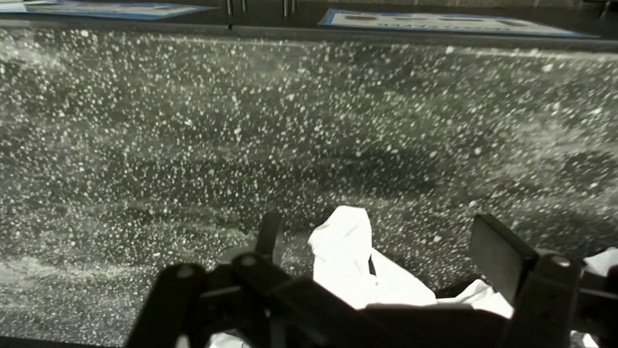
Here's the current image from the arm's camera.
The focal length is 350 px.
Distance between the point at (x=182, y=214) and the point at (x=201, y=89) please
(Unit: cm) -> That's roughly 10.3 centimeters.
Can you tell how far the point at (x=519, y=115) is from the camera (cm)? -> 21.3 centimeters from the camera.
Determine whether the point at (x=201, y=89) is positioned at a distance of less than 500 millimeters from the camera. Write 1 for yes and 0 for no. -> 1
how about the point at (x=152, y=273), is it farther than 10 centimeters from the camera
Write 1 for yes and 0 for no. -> 1
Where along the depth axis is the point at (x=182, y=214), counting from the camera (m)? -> It's 0.275 meters away.
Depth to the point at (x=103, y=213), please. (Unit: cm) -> I'd say 28.3 centimeters.
